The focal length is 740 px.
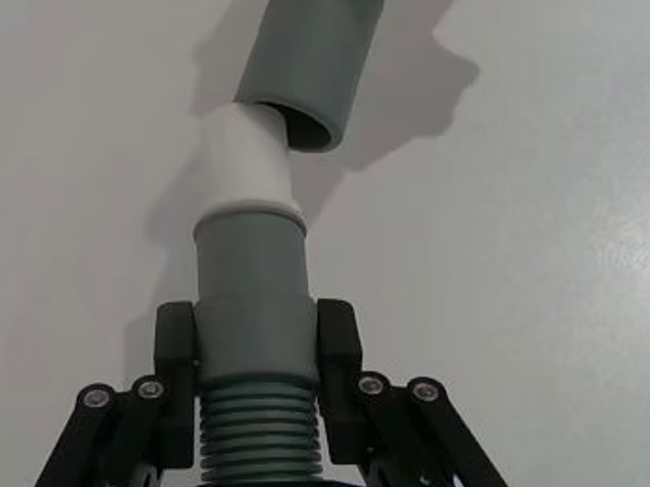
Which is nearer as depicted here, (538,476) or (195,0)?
(538,476)

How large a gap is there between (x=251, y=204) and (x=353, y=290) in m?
0.092

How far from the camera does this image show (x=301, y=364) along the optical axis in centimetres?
15.0

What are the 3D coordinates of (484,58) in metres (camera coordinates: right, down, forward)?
(0.064, -0.075, 0.308)

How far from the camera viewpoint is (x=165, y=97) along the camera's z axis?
27.7 centimetres

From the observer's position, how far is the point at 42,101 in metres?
0.270

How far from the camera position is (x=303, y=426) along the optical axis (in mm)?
147

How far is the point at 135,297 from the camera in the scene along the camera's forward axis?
23.3 cm

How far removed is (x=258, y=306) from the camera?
0.500ft

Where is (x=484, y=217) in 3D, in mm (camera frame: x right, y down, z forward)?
(55, -9, 268)

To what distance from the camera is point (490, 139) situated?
0.940 feet

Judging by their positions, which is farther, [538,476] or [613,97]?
[613,97]

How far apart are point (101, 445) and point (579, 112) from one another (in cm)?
23.3

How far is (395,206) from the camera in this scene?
0.869 feet

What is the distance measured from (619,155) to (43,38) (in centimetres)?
22.9

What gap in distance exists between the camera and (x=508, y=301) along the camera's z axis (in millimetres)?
250

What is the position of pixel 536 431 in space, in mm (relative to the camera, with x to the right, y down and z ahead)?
(62, 56, 228)

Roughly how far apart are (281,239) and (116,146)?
12.8cm

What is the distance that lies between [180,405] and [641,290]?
6.97 inches

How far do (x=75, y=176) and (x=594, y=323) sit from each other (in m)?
0.182
